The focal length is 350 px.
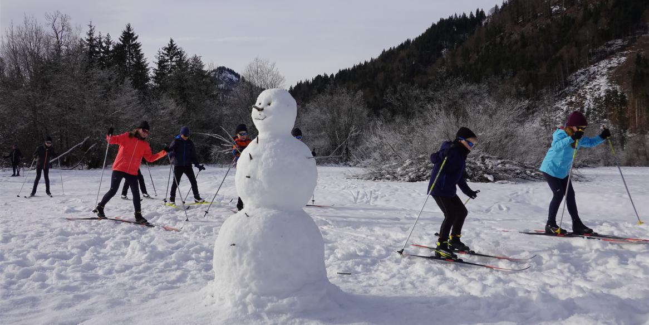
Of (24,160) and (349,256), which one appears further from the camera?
(24,160)

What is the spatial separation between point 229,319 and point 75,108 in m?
27.5

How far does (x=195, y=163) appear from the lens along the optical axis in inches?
336

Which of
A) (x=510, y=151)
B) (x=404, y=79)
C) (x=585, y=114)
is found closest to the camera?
(x=510, y=151)

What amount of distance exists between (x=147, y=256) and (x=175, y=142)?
13.8 ft

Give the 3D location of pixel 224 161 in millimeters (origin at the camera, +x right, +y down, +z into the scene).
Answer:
(-9442, -52, 32500)

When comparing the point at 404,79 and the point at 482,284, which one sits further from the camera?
the point at 404,79

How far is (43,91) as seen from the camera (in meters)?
25.9

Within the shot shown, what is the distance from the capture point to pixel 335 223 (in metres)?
7.06

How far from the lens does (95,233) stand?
5859 mm

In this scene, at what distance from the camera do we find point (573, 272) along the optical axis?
4.29 metres

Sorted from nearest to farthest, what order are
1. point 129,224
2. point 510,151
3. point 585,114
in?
1. point 129,224
2. point 510,151
3. point 585,114

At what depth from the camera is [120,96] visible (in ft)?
85.3

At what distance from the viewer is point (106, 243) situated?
5.39 meters

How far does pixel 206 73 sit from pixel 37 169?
91.5 ft

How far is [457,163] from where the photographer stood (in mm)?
4758

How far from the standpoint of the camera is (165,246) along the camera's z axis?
17.3 ft

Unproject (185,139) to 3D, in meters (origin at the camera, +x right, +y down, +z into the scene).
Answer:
(-3.44, -0.58, 8.54)

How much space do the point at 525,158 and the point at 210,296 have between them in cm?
1642

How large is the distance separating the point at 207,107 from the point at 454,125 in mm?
27275

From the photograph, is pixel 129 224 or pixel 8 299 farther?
pixel 129 224

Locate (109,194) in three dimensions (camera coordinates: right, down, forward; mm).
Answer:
(-4228, 635, 6797)

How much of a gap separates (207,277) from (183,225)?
2.80 meters
